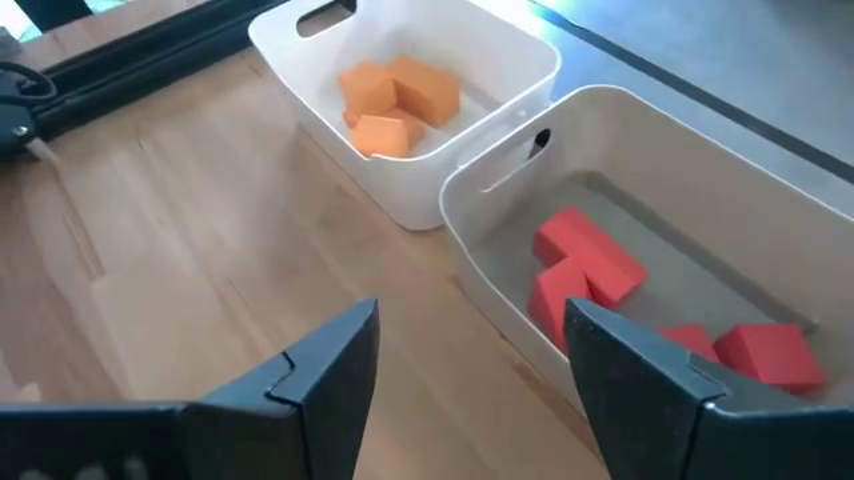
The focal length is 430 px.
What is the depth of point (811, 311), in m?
0.233
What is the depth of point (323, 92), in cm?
37.6
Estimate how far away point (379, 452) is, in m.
0.234
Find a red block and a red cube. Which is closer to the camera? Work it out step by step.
Red block: at (763, 348), depth ~ 21.5 cm
Red cube: at (570, 235), depth ~ 25.8 cm
Depths: 21.5 < 25.8
Answer: red block
